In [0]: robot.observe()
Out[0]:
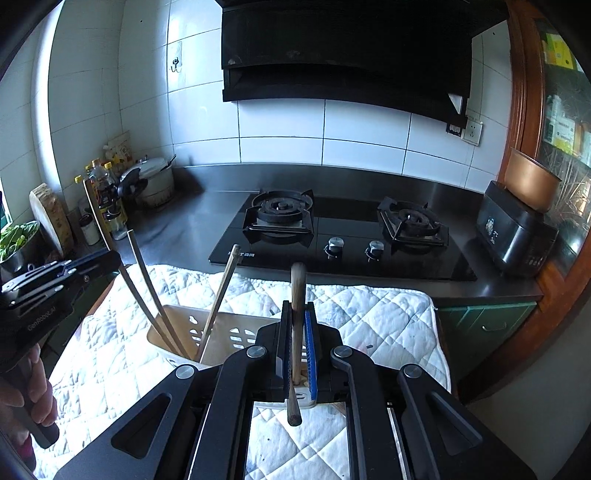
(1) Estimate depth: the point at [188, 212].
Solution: 77.4 centimetres
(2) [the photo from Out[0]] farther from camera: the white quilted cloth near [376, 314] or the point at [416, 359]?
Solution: the white quilted cloth near [376, 314]
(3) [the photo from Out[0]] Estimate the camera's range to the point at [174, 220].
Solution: 72.6 centimetres
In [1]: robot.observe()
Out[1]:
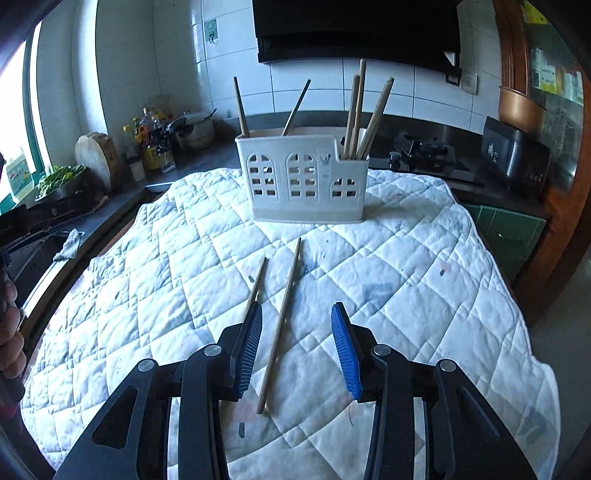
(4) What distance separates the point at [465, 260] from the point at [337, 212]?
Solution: 21.9 centimetres
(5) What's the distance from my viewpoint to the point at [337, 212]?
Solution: 35.2 centimetres
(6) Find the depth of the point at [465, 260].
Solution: 27.1 centimetres
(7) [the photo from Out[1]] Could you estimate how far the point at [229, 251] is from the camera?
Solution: 32.6 centimetres
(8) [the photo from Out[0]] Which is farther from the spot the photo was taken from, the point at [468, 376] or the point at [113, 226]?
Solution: the point at [468, 376]
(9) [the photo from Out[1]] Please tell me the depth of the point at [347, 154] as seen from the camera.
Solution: 28.4 centimetres
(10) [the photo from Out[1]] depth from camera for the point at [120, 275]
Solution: 30.7 centimetres
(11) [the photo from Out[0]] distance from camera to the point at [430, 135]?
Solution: 68.7 centimetres
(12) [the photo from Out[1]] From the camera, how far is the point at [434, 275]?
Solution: 26.0 centimetres
